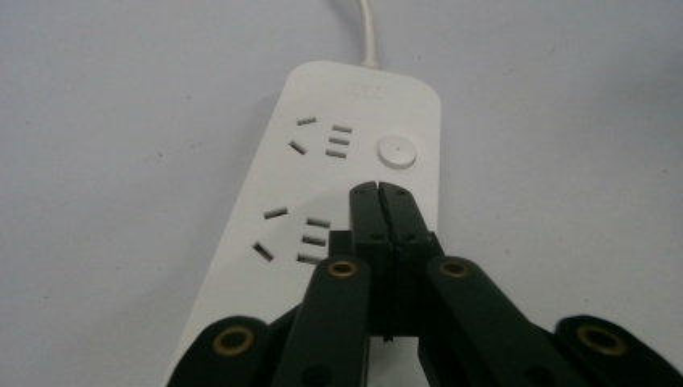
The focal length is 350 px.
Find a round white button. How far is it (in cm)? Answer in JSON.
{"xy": [397, 150], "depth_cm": 12.7}
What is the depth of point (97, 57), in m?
0.19
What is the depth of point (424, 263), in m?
0.07
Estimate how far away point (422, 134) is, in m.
0.14
